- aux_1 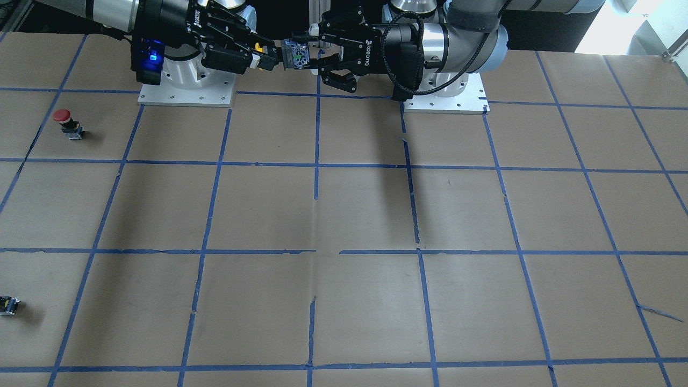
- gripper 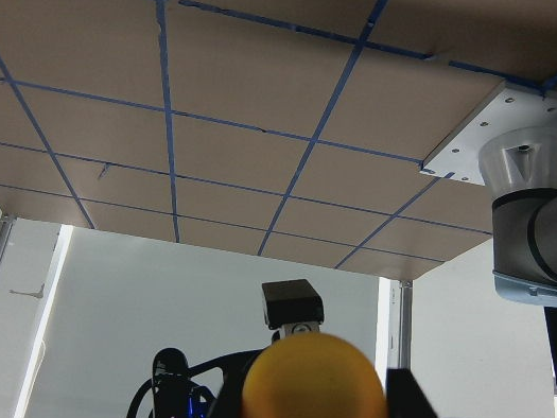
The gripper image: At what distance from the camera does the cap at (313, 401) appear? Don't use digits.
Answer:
thirteen centimetres
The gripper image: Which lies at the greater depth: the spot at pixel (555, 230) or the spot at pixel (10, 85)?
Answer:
the spot at pixel (10, 85)
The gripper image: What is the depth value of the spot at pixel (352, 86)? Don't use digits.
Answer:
sixty-seven centimetres
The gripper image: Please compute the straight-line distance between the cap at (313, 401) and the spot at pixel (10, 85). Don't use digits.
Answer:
eighty-one centimetres
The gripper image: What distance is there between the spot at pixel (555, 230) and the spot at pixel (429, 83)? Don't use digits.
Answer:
twenty-four centimetres
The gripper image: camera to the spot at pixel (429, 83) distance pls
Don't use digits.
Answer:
sixty-five centimetres
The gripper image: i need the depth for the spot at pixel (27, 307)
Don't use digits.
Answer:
two hundred forty centimetres
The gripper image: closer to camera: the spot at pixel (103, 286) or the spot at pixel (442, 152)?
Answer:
the spot at pixel (442, 152)
